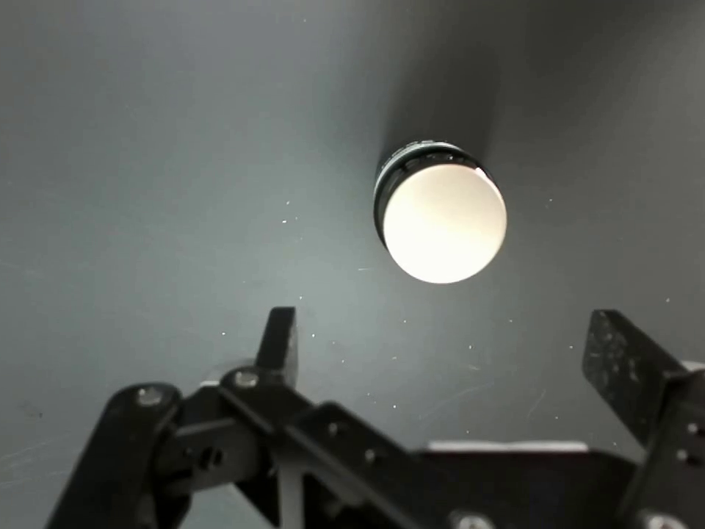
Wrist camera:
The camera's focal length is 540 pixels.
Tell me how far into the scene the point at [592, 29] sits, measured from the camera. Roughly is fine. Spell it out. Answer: three hundred twenty-one millimetres
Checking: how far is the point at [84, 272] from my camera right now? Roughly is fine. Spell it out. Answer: three hundred eighty-one millimetres
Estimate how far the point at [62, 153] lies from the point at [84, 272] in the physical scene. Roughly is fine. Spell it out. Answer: eighty-three millimetres
